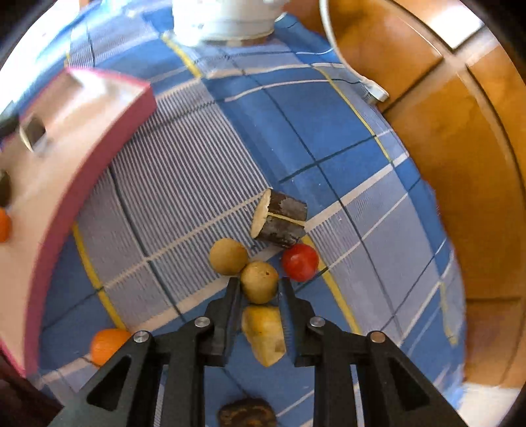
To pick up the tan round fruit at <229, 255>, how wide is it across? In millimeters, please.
I'd say 24mm.
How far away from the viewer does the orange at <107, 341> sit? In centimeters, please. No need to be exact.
Roughly 8cm from the viewpoint.
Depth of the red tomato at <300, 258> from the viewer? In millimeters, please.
I'd say 131mm.
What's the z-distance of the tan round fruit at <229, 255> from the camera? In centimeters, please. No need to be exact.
Depth: 12cm.
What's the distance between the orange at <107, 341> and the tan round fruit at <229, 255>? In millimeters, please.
Roughly 101mm in a straight line.
